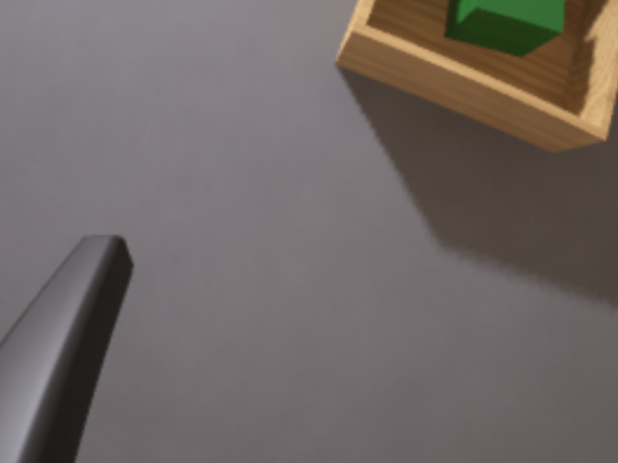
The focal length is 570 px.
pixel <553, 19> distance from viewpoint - 239 mm
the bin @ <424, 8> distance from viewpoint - 279 mm
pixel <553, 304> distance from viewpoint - 291 mm
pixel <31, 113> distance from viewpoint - 264 mm
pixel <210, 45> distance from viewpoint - 272 mm
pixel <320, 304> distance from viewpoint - 279 mm
